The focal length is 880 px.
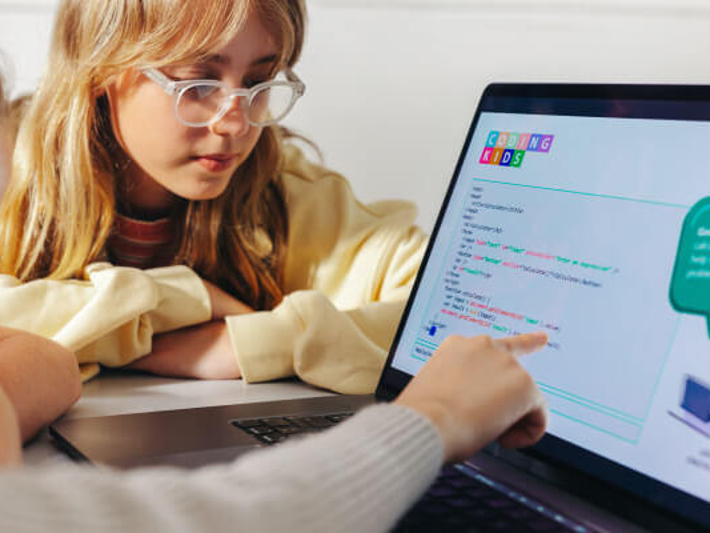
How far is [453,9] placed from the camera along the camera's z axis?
55.3 inches

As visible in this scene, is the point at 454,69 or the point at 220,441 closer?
the point at 220,441

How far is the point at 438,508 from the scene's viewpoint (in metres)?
0.48

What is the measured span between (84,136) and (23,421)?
17.6 inches

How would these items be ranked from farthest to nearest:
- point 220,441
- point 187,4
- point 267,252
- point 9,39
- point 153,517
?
point 9,39
point 267,252
point 187,4
point 220,441
point 153,517

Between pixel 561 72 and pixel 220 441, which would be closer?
pixel 220 441

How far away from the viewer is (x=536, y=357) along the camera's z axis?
1.91 ft

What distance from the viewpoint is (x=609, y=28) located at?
142cm

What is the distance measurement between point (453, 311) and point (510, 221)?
0.26 feet

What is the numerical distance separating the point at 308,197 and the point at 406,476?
28.1 inches

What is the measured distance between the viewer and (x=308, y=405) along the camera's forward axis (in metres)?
0.72

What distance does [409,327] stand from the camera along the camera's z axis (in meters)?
0.70

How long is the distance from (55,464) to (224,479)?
241mm

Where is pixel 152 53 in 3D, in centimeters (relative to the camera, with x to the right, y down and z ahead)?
(-20, -22, 88)

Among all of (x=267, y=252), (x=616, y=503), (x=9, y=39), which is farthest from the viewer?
(x=9, y=39)

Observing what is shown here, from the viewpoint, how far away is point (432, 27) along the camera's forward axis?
1407mm

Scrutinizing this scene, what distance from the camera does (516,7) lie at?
140cm

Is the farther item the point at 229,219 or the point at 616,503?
the point at 229,219

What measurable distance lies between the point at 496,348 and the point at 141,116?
1.81 feet

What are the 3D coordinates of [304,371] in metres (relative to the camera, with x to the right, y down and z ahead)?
(-0.05, 0.10, 0.81)

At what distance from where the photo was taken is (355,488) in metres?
0.40

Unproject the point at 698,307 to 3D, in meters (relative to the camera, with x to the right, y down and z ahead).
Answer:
(0.19, 0.02, 0.49)

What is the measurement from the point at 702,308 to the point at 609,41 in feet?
3.39
